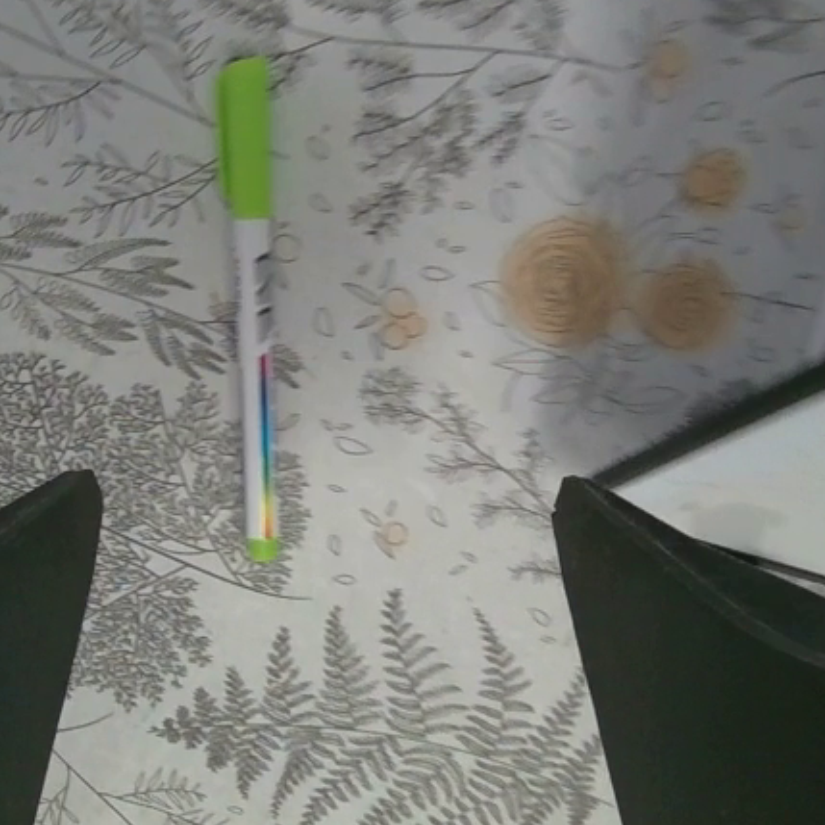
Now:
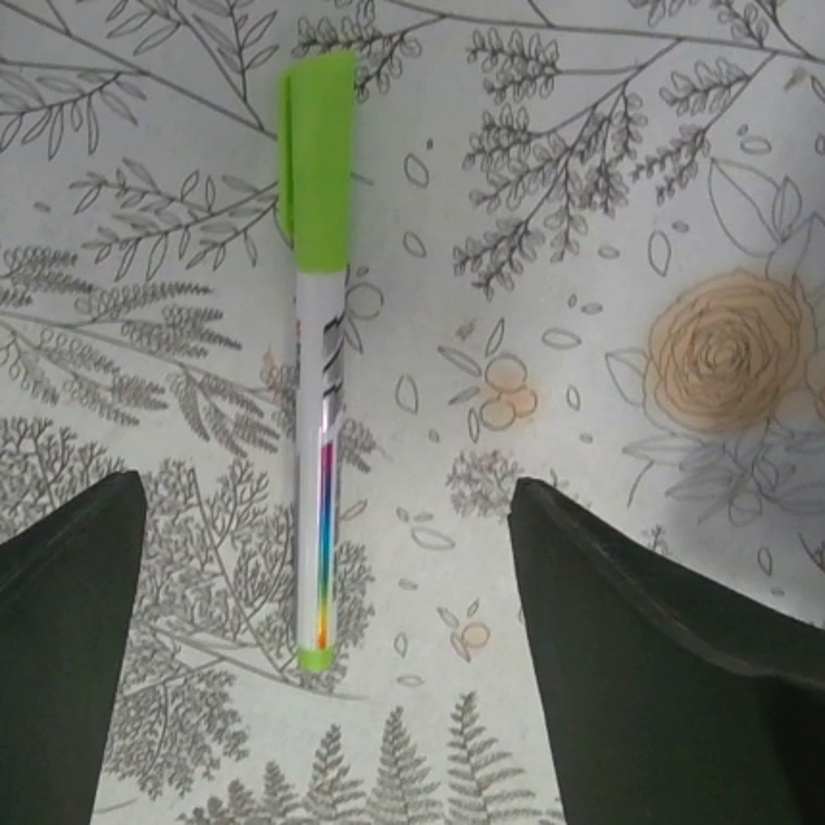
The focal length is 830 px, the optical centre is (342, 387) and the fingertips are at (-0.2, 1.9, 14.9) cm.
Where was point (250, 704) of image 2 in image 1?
[211, 609]
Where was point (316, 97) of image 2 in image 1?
[243, 93]
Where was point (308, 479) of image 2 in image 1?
[249, 389]
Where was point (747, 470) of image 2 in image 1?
[593, 377]
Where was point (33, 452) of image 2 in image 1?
[29, 382]
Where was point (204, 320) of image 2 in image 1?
[164, 266]
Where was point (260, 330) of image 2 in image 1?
[207, 273]
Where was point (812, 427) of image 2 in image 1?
[637, 340]
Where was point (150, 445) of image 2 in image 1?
[123, 371]
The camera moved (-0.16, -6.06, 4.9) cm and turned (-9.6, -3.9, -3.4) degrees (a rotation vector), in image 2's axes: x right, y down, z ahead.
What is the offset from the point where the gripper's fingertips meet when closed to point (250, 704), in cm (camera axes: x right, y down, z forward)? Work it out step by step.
Same point in image 1: (211, 609)
Lens distortion: small
With the camera's turn undone = (211, 609) rotated by (9.6, 3.9, 3.4) degrees = (263, 458)
Disparity in y = 458 - 704 = -246 px
Pixels from centre = 458 - 387 = 71 px
Depth = (focal length × move down - pixels from centre × move ahead) / disparity = (830 × (-6.06) - 71 × 4.9) / (-246) = (-5029.8 - 347.9) / (-246) = -5377.7 / (-246) = 21.9 cm
Right of the camera = (x - centre x) × depth / focal length = (250 - 342) × 21.9 / 830 = -2.4 cm
Down from the camera = (y - centre y) × depth / focal length = (704 - 387) × 21.9 / 830 = 8.4 cm
Offset = (right, down, depth) - fingertips = (-2.4, 8.4, 21.9) - (-0.2, 1.9, 14.9) = (-2.2, 6.5, 7.0) cm
If I closed now, would that point be between the fingertips? no
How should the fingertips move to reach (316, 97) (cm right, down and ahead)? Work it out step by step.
Same point in image 1: (243, 93)
Lens distortion: small
With the camera's turn undone = (243, 93) rotated by (9.6, 3.9, 3.4) degrees = (318, -77)
Disparity in y = -77 - 97 = -174 px
Pixels from centre = -77 - 387 = -464 px
Depth = (focal length × move down - pixels from centre × move ahead) / disparity = (830 × (-6.06) - (-464) × 4.9) / (-174) = (-5029.8 - (-2273.6)) / (-174) = -2756.2 / (-174) = 15.8 cm
Right of the camera = (x - centre x) × depth / focal length = (316 - 342) × 15.8 / 830 = -0.5 cm
Down from the camera = (y - centre y) × depth / focal length = (97 - 387) × 15.8 / 830 = -5.5 cm
Offset = (right, down, depth) - fingertips = (-0.5, -5.5, 15.8) - (-0.2, 1.9, 14.9) = (-0.3, -7.4, 0.9) cm
If I closed now, would that point be between the fingertips? no
